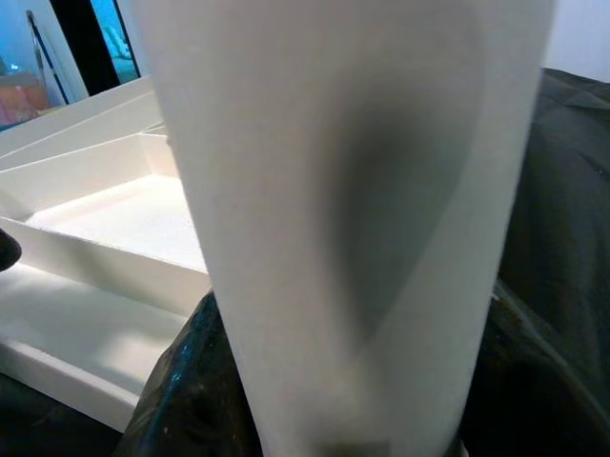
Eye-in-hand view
The real-world distance between the point at (27, 302) and the point at (94, 284) is approximately 36 millimetres.
Checking the point at (126, 341) against the point at (94, 284), the one with less depth is the point at (126, 341).
The z-distance from the camera to the point at (203, 352) is 61 millimetres.
From the viewpoint of this photo, the point at (27, 302) is 206 millimetres away.
Relative to the camera, the point at (54, 297) sits at a depth of 208 millimetres.
Of the point at (97, 398) and the point at (467, 394), the camera is farther from the point at (97, 398).
distance from the point at (467, 394) to the point at (203, 352) is roughly 43 millimetres
